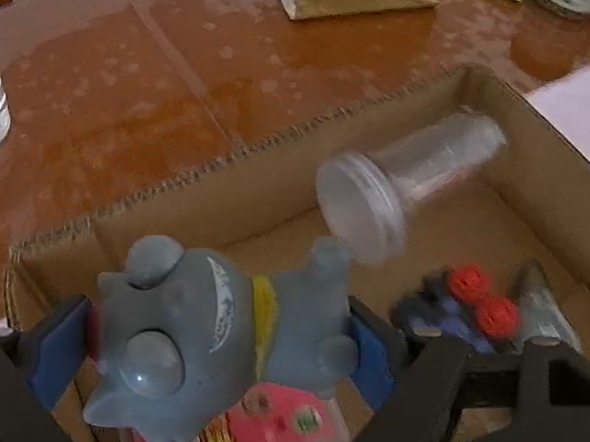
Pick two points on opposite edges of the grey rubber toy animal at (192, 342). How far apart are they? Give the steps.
True size: about 6.0 cm
Opposite edges: (97, 341), (355, 344)
Size in pixels = sqrt((355 - 97)^2 + (344 - 341)^2) = 258 px
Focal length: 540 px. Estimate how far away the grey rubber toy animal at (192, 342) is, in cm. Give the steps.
Distance from the camera = focal length * true size / size in pixels = 540 * 6.0 / 258 = 12.6 cm
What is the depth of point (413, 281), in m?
0.247
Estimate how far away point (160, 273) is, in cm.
12.9
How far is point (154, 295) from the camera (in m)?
0.124
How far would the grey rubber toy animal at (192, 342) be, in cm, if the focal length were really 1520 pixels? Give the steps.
Distance from the camera = focal length * true size / size in pixels = 1520 * 6.0 / 258 = 35.3 cm
